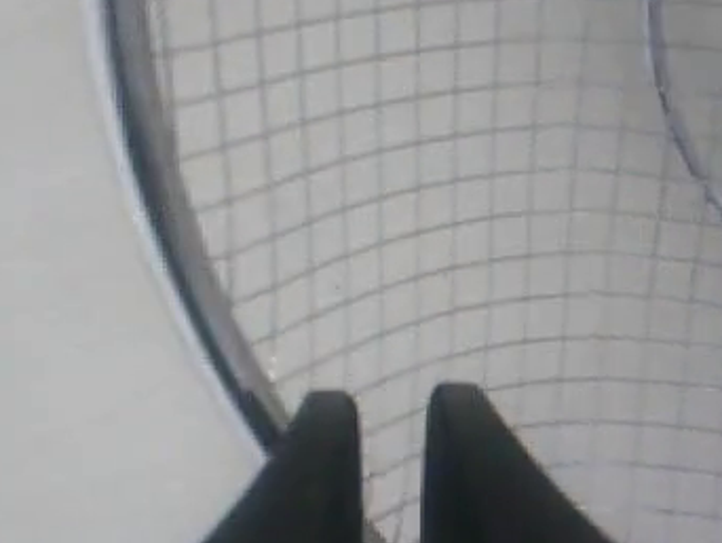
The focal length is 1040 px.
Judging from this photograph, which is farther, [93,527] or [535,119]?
[93,527]

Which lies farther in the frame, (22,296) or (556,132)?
(22,296)

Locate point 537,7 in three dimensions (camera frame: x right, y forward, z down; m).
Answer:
(0.030, 0.174, -0.044)

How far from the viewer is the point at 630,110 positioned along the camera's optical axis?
0.175 meters

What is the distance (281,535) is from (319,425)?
2.7 cm

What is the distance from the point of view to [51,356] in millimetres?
253

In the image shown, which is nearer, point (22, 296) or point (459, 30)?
point (459, 30)

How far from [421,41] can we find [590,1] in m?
0.033

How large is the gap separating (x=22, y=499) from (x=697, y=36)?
203 mm

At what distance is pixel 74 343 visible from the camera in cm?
25.0

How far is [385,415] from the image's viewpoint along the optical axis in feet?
0.733

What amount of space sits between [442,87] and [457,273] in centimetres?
3.7

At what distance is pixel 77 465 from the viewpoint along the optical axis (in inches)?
10.24

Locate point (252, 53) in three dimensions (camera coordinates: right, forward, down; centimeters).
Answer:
(-2.1, 20.5, -4.3)

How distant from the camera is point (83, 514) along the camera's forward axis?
265 millimetres

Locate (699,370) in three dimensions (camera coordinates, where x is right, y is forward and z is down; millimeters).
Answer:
(62, 190, 18)

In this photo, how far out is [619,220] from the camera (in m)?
0.185

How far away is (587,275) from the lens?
0.629 ft

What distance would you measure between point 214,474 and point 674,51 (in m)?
0.143

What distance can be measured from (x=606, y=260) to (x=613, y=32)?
0.042m

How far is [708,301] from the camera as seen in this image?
0.184 m
